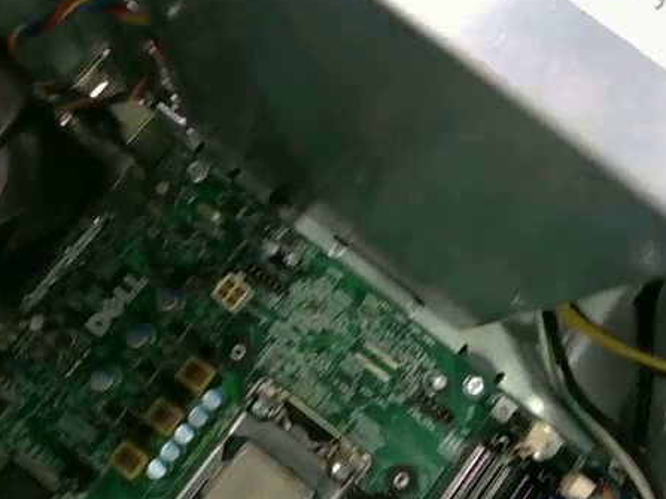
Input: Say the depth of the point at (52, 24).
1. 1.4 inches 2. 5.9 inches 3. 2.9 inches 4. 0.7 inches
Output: 2.
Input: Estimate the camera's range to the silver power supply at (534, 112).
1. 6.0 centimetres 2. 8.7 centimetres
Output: 2.
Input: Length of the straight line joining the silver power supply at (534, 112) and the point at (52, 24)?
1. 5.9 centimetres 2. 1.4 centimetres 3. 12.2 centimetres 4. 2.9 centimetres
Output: 3.
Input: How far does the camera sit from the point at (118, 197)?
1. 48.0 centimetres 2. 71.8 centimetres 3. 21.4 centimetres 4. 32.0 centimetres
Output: 3.
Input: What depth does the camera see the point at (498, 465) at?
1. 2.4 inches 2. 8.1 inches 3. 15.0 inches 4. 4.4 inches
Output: 2.
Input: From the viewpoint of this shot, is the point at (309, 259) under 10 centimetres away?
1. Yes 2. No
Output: 2.
